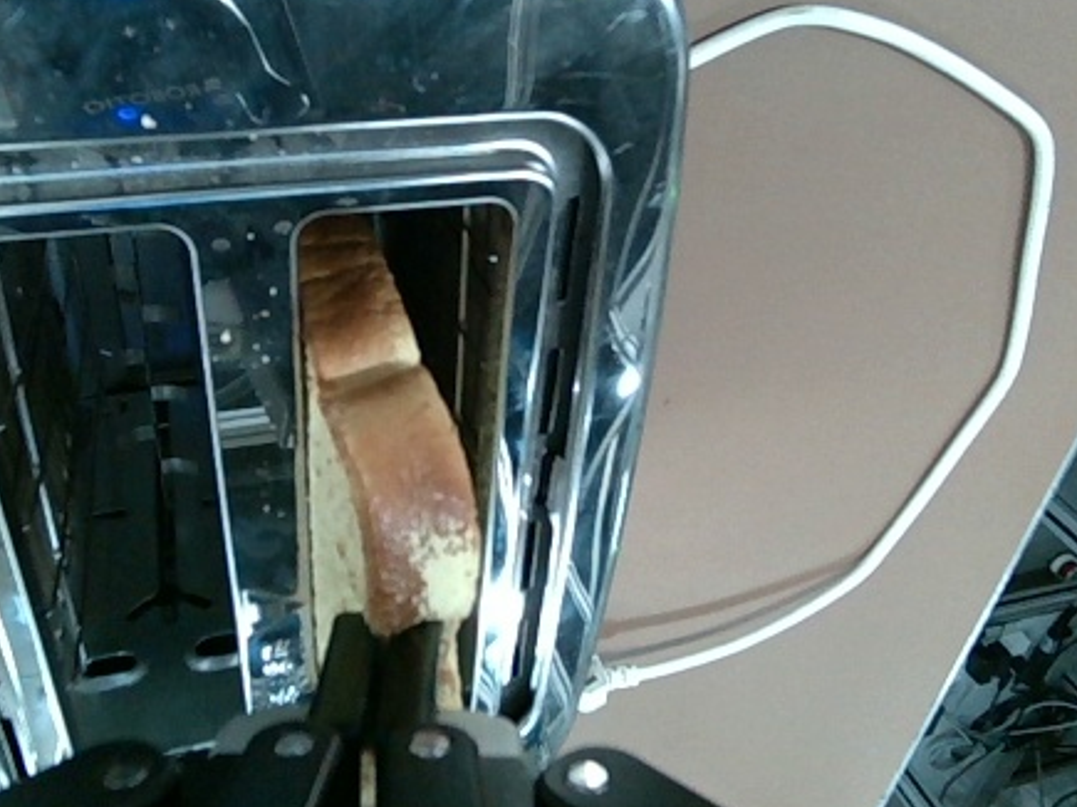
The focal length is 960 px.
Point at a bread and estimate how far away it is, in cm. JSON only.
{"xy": [389, 493], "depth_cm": 14.5}
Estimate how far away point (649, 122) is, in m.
0.156
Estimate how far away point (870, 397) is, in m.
0.486
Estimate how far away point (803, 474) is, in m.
0.505
